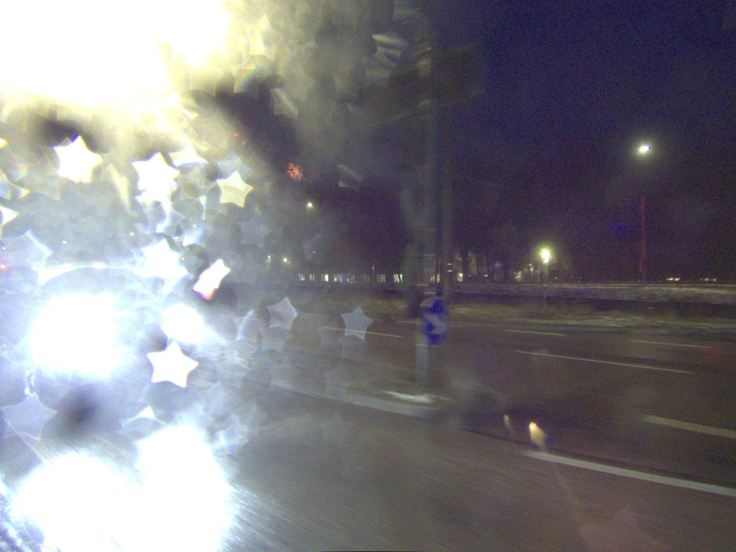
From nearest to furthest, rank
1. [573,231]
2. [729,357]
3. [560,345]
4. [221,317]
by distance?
[729,357] < [560,345] < [221,317] < [573,231]

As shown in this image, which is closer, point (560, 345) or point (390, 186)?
point (560, 345)

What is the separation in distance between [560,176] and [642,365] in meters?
45.1

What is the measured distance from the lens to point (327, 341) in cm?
1069

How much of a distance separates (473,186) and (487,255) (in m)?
9.49

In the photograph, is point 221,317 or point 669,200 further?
point 669,200

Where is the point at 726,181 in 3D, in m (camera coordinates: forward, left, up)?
(37.07, -29.19, 7.44)

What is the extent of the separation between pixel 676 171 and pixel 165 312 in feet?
176

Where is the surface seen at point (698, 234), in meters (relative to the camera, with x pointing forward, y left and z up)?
(46.39, -33.69, 4.08)

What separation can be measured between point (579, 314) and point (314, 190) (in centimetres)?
5856

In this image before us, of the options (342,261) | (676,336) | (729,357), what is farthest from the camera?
(342,261)

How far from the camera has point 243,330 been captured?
1287 centimetres

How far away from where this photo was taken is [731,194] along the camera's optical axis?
38.5m

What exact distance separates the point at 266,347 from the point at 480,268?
1834 inches

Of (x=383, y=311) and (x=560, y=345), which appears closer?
(x=560, y=345)

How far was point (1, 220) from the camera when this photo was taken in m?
28.5

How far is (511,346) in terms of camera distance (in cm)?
1002

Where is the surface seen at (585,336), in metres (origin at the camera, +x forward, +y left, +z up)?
(11.62, -5.53, -1.50)

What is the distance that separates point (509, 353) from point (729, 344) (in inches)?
196

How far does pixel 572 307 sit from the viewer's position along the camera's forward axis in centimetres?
1573

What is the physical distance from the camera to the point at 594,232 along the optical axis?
1831 inches

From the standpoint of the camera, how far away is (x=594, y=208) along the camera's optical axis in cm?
4681

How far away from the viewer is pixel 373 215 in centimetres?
6637
